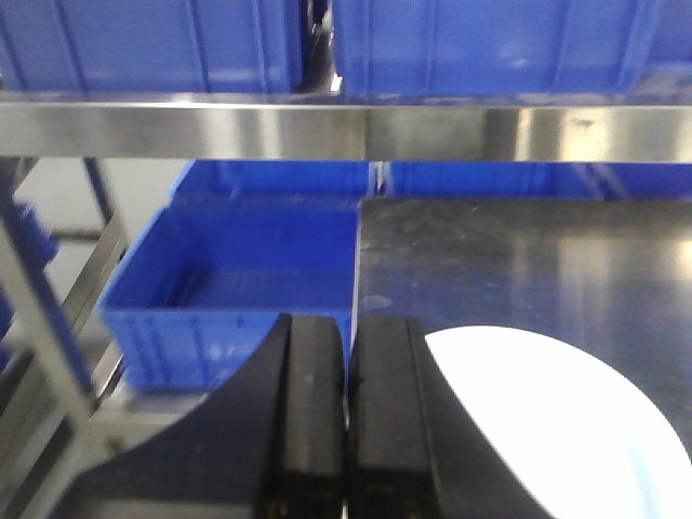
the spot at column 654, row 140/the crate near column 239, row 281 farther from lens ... the crate near column 239, row 281
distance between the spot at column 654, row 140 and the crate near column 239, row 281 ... 32.6 inches
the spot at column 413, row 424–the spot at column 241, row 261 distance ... 43.3 inches
